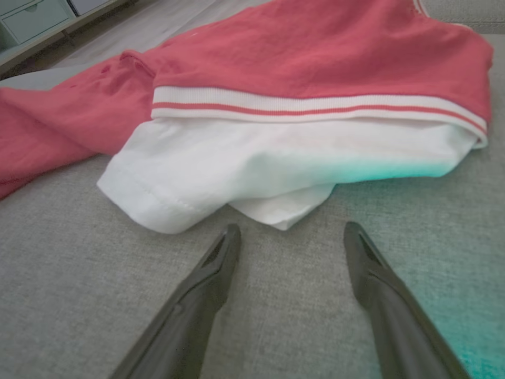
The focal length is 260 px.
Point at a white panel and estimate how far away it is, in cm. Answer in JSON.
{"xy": [267, 168], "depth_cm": 10.0}
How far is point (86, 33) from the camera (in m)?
1.904
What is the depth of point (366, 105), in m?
0.124
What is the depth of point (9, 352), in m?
0.094
